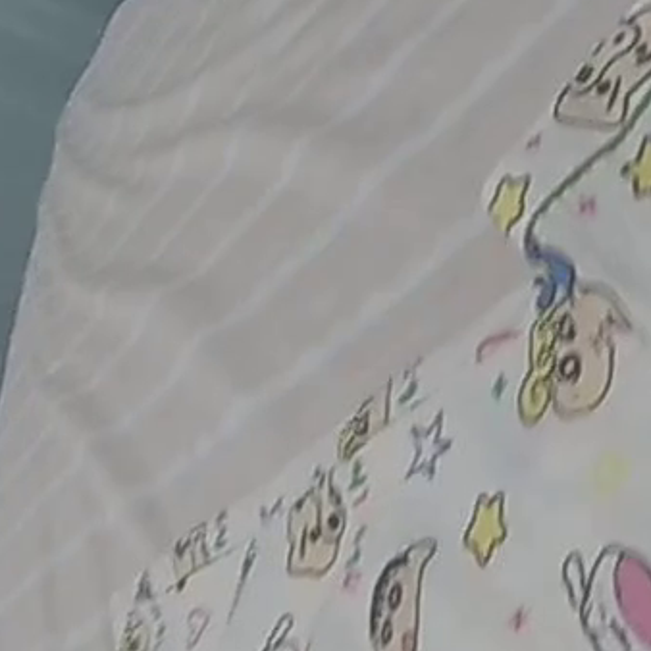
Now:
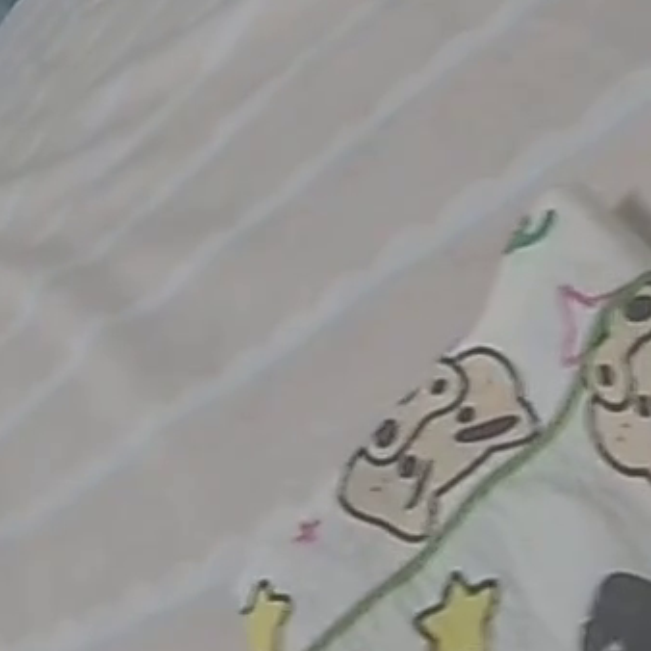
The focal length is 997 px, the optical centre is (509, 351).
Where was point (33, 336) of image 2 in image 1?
[241, 174]
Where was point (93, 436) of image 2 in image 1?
[315, 215]
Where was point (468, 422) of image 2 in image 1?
[644, 52]
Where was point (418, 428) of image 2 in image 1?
[608, 65]
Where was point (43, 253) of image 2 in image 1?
[238, 116]
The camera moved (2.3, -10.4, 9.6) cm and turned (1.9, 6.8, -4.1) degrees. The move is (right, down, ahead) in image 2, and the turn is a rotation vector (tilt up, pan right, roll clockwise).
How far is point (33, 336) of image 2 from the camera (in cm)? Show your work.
Match in image 1: (241, 174)
Lens distortion: too large to triangulate
Depth ~ 53.4 cm
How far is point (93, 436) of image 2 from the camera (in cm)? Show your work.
Match in image 1: (315, 215)
Lens distortion: too large to triangulate
Depth ~ 42.6 cm
